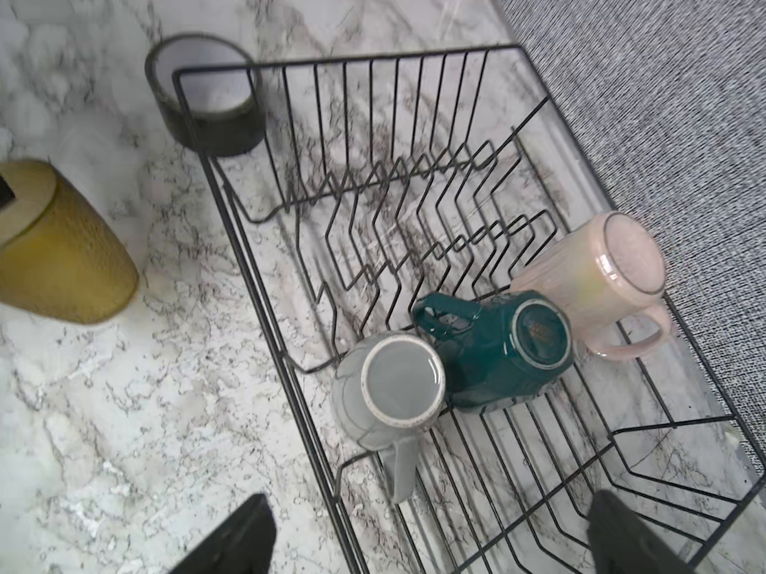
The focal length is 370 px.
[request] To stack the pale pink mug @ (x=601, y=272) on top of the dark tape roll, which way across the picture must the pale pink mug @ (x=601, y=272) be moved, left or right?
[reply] left
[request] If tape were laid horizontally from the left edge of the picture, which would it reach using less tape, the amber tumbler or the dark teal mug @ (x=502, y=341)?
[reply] the amber tumbler
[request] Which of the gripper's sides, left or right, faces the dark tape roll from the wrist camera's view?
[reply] left
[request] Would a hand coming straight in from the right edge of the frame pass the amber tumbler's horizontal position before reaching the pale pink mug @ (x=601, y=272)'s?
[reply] no
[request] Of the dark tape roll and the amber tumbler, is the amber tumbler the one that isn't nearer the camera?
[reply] no
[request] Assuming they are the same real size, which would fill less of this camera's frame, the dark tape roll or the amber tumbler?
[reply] the dark tape roll
